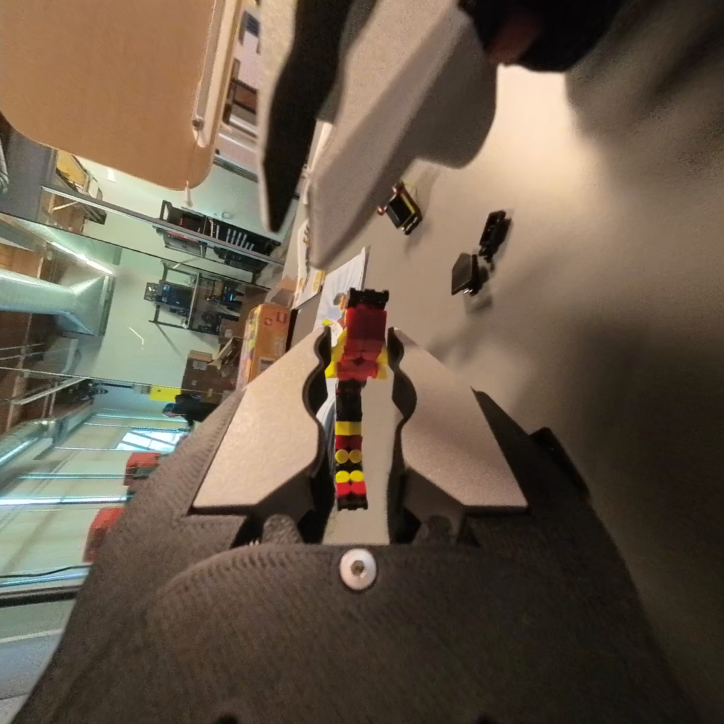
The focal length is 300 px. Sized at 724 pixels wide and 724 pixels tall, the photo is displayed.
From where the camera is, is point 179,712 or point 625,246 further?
point 625,246

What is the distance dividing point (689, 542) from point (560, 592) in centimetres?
5.6

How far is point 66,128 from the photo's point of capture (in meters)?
0.36

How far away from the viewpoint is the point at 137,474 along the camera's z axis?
13.680 ft

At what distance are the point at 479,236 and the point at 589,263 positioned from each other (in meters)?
0.06

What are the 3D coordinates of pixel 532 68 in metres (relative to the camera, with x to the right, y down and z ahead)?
(0.050, -0.086, 0.089)

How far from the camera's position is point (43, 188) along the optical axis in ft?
9.15

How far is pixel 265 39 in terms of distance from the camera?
87mm

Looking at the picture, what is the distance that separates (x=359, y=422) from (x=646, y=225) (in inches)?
4.98

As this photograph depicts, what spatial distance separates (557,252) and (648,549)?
0.336 ft

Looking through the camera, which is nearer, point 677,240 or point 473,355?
point 677,240

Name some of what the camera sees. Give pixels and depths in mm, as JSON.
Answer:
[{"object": "grey table", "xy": [587, 352], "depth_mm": 105}]

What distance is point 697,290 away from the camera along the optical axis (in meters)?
0.08

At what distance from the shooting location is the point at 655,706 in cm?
4.0

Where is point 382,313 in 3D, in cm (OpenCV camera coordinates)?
(0.8, -2.0, 12.5)

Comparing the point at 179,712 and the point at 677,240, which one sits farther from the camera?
the point at 677,240

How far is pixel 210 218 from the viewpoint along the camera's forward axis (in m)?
4.39

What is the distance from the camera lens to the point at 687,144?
0.301 ft
